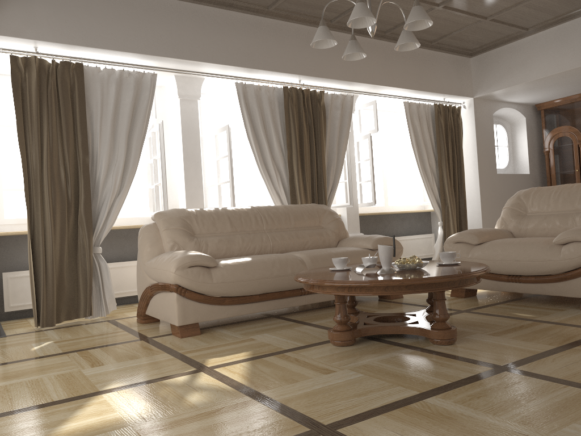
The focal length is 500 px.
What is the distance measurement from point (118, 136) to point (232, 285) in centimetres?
196

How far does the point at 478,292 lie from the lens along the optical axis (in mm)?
4474

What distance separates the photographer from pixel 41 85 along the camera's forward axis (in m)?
4.12

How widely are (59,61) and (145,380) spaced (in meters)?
3.33

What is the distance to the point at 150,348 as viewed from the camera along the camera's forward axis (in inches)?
121

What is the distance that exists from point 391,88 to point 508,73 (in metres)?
1.64

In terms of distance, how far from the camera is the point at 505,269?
3.82 metres

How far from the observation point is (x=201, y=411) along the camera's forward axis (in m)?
1.95

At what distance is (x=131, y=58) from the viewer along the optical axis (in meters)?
4.57

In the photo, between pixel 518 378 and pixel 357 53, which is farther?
pixel 357 53

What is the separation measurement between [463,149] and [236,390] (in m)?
5.90

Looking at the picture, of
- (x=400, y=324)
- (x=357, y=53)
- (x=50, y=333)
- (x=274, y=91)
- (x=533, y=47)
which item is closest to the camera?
(x=400, y=324)

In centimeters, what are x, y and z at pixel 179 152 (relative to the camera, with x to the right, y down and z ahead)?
(-117, -69, 529)

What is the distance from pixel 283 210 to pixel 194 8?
2.10 m

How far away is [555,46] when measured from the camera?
19.6ft

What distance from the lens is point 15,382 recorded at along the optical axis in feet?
8.28

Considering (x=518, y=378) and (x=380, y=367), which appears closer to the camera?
(x=518, y=378)

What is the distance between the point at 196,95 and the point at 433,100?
321 cm

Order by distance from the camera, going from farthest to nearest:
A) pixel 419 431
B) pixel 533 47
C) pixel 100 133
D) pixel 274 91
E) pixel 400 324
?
1. pixel 533 47
2. pixel 274 91
3. pixel 100 133
4. pixel 400 324
5. pixel 419 431

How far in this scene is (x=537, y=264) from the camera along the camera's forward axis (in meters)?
3.60

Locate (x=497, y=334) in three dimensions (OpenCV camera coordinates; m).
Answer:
(1.19, 0.66, 2.88)

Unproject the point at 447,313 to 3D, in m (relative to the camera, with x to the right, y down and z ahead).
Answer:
(0.86, 0.52, 2.74)

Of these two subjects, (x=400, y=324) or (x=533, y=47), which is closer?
(x=400, y=324)
